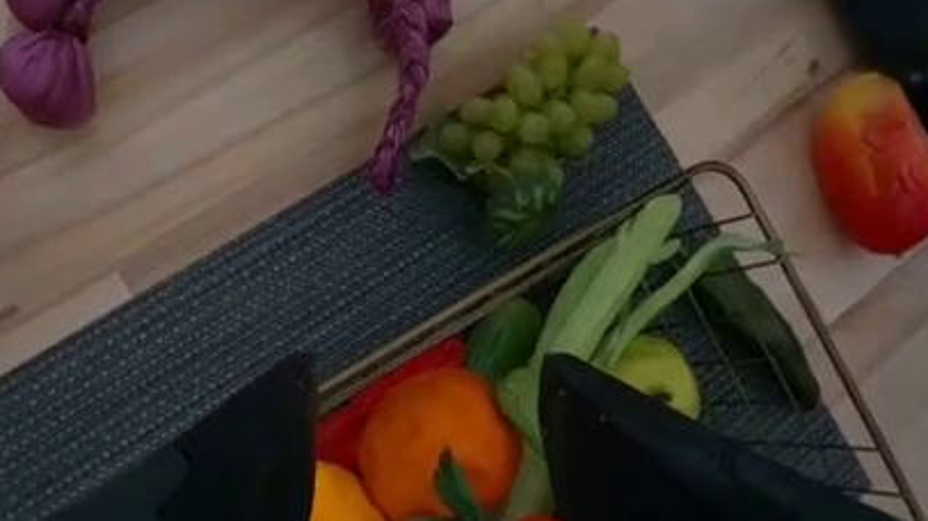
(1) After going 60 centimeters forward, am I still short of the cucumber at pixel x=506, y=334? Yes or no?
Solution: No.
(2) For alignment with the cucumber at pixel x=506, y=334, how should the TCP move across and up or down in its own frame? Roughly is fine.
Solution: 6 centimeters to the right, 12 centimeters down.
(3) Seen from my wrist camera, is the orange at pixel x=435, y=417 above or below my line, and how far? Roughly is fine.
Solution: 12 centimeters down.
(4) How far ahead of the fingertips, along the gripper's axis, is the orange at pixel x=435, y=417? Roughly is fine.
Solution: 19 centimeters.
